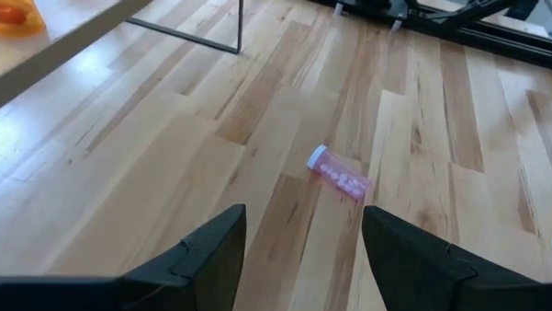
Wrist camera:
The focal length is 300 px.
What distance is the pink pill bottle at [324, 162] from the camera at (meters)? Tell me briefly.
Depth: 0.298 m.

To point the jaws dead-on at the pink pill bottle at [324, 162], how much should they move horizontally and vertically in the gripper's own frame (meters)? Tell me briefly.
The gripper should go 0.031 m right and 0.041 m down.

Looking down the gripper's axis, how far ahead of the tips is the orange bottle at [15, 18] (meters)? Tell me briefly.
0.064 m ahead.

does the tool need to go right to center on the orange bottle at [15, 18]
No

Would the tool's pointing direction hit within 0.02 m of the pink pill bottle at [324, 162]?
No

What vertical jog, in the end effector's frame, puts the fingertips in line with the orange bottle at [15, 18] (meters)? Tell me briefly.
Shift 0.075 m up to line up.

